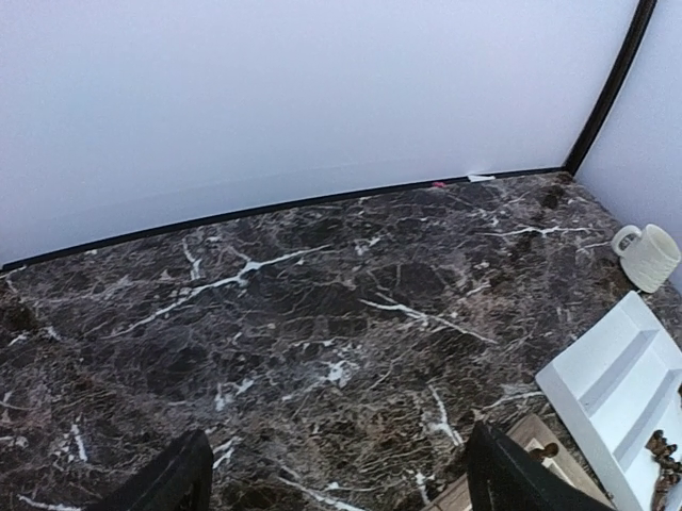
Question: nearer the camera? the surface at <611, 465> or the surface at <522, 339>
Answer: the surface at <611, 465>

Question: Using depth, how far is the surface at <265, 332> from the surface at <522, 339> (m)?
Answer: 0.304 m

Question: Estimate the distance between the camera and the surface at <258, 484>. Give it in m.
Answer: 0.265 m

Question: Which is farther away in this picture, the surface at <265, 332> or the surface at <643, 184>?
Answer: the surface at <643, 184>

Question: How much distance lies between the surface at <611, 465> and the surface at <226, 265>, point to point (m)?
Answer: 0.493 m

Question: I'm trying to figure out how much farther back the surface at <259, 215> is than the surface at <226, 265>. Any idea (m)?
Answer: 0.065 m

